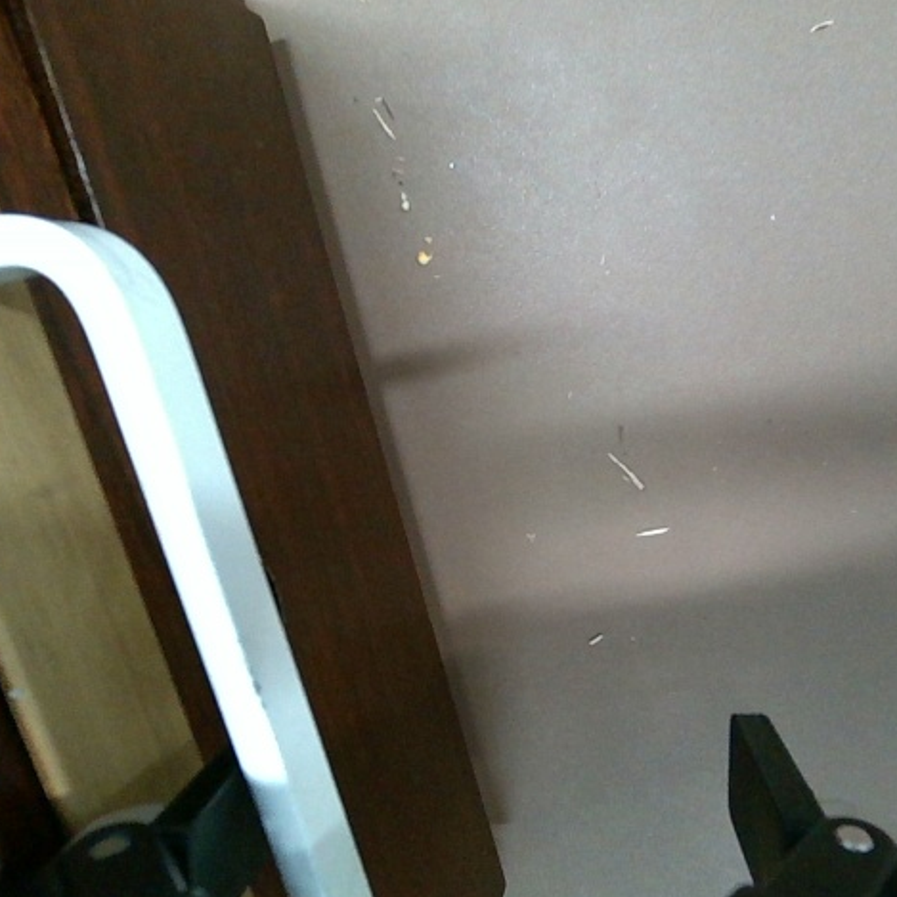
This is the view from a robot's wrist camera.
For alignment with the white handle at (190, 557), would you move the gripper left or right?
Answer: left
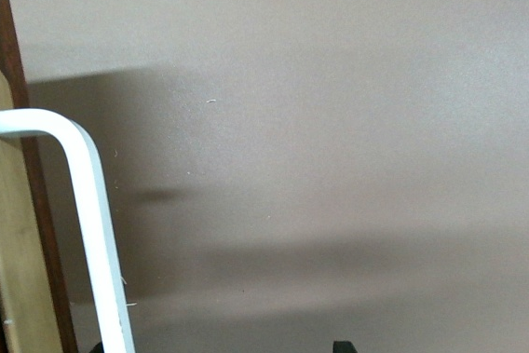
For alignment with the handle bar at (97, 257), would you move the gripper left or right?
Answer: left
